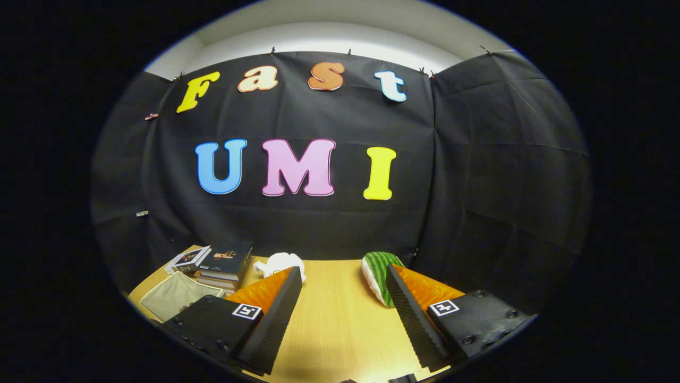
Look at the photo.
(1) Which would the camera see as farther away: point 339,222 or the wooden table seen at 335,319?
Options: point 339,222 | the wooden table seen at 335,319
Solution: point 339,222
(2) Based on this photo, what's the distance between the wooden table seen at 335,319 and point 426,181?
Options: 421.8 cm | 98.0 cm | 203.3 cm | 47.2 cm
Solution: 98.0 cm
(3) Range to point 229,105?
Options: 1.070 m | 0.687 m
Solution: 0.687 m
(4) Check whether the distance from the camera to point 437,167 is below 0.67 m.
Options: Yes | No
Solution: No
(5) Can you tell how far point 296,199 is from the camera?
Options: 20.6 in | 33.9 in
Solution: 33.9 in
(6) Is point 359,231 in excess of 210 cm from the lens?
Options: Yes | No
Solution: No
